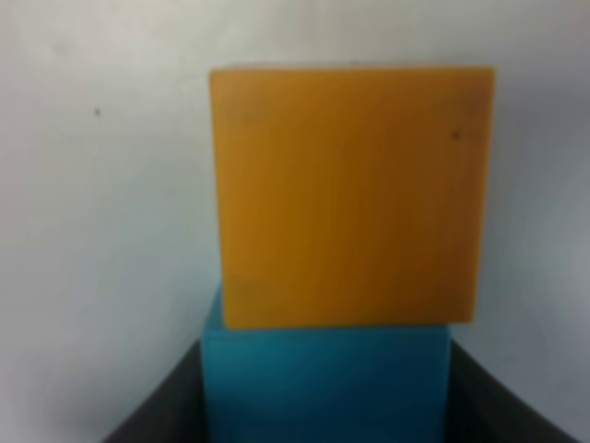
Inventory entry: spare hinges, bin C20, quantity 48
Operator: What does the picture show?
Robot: An orange block and a blue block are seen close up over a pale grey surface, with dark gripper fingers at the bottom.
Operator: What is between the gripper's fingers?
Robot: The blue block
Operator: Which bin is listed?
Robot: C20
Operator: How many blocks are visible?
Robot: Two
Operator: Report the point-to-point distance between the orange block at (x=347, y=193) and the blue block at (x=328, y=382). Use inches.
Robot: 1.4 inches
